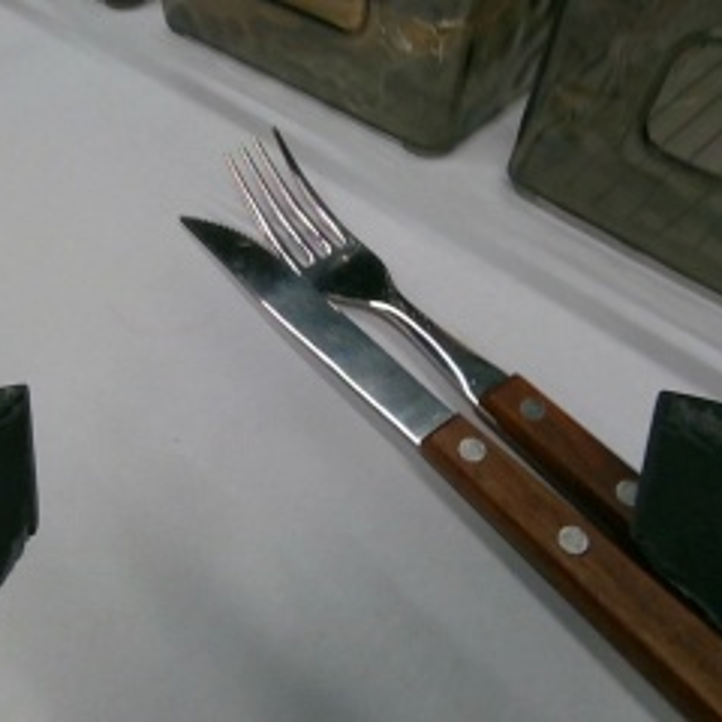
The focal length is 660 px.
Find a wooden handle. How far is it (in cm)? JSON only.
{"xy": [594, 476], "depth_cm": 14.1}
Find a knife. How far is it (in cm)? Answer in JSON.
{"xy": [681, 654], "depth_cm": 11.9}
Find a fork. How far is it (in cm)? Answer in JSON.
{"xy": [305, 233], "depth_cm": 20.1}
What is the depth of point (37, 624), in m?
0.14
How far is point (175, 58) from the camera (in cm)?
26.9
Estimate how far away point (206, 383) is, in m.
0.17
